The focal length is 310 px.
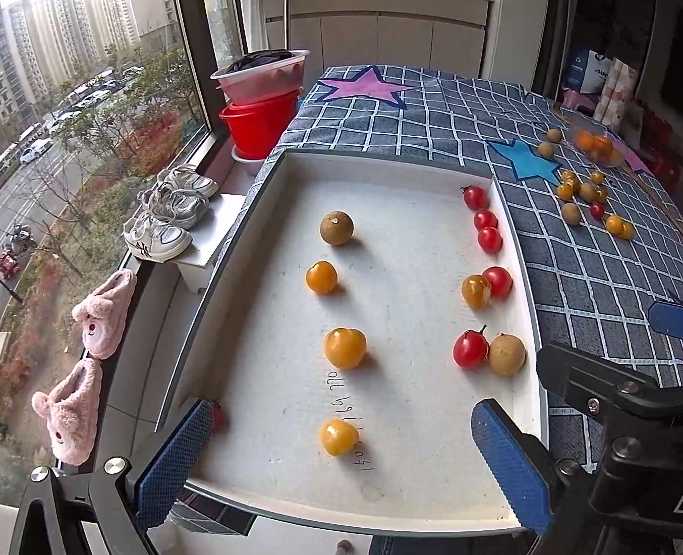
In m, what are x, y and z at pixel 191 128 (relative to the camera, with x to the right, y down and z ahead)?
(-0.692, -0.717, 1.225)

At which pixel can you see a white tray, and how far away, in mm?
[386,164], 286 mm

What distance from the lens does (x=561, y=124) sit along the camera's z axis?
18.78 inches

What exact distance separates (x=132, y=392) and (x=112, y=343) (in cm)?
17.7

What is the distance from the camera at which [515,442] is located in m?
0.07

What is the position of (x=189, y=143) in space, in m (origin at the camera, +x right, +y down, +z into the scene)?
(-0.687, -0.632, 1.218)

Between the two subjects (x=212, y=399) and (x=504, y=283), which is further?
(x=504, y=283)

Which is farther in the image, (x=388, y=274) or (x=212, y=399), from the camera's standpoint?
(x=388, y=274)

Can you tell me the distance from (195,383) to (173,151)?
51.92 inches

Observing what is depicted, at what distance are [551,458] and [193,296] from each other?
38.57 inches

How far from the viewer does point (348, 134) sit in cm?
38.0

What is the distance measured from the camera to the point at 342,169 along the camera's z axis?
297 millimetres

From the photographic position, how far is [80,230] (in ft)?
2.38

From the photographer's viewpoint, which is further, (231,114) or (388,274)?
(231,114)

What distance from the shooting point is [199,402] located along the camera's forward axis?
9.3cm

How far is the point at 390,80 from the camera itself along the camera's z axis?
545 millimetres

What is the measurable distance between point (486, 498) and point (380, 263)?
0.591 feet

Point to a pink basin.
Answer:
(261,88)

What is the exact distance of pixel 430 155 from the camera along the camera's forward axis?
13.53 inches
